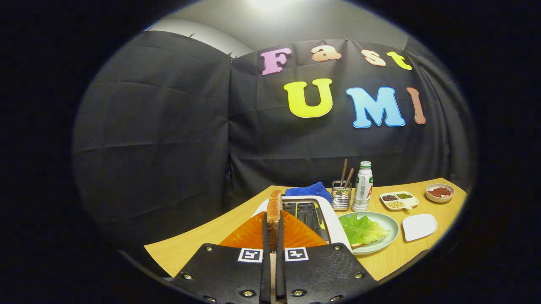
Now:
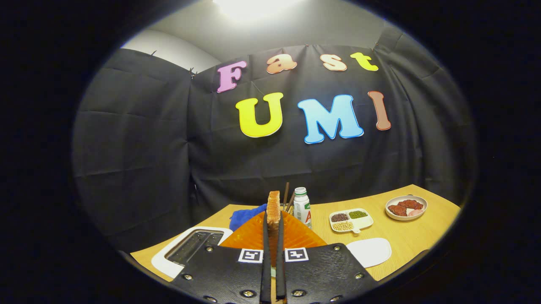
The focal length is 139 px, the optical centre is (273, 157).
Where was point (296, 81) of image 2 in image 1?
[342, 70]
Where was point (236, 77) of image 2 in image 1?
[282, 61]
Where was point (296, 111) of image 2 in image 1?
[344, 97]
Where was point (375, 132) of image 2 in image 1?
[413, 124]
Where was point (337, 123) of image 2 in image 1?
[383, 112]
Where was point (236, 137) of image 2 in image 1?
[283, 117]
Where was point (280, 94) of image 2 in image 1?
[329, 80]
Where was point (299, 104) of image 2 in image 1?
[347, 91]
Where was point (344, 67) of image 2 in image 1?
[383, 63]
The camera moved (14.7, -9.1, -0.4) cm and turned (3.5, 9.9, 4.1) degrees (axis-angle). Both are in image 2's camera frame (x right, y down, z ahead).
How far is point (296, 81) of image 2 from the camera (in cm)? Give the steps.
Match in image 1: (342, 70)
Lens distortion: too large to triangulate
Depth ≈ 79.5 cm
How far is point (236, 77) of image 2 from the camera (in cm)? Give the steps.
Match in image 1: (282, 61)
Lens distortion: too large to triangulate
Depth ≈ 89.3 cm
